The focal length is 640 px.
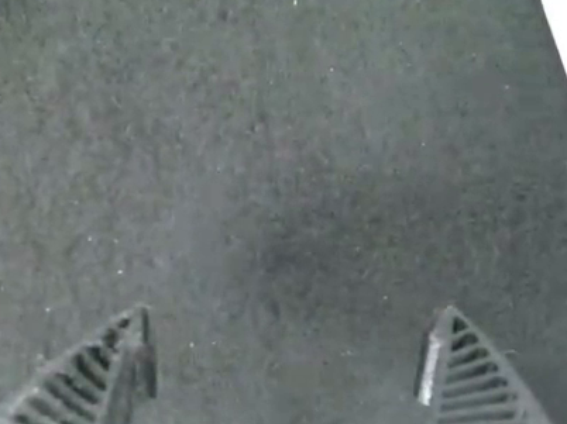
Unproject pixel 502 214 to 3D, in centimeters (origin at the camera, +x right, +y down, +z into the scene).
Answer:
(5.4, 0.1, 16.8)

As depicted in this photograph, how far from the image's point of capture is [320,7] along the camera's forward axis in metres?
0.172

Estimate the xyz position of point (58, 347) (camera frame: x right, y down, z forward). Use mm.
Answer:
(-57, 34, 156)

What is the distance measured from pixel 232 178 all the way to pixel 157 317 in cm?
4.1

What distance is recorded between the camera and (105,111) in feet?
0.541

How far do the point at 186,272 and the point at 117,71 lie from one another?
0.056 metres

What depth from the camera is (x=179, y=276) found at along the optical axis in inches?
6.33

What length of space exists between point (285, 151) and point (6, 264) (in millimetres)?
78

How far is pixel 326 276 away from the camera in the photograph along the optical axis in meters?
0.163

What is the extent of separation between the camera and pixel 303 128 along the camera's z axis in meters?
0.168

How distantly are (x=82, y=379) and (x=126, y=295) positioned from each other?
60mm

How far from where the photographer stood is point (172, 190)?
163mm

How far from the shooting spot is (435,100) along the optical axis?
171mm

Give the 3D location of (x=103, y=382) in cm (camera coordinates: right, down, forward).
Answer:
(-2.9, 2.8, 10.2)

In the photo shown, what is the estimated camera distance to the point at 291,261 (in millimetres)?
163

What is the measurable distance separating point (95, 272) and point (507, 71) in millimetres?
117

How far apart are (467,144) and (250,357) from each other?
7.7 cm

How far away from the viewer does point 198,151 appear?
16.5 centimetres
